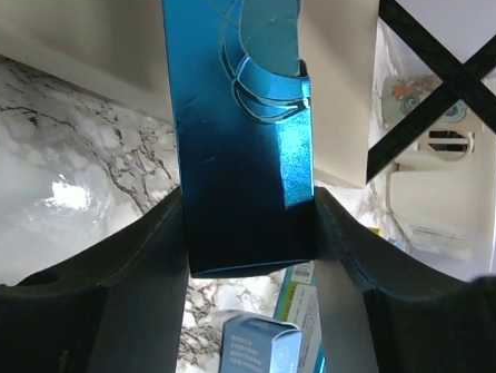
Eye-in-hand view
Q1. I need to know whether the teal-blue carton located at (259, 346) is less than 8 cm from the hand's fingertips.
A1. No

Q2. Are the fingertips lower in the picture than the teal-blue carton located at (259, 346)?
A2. No

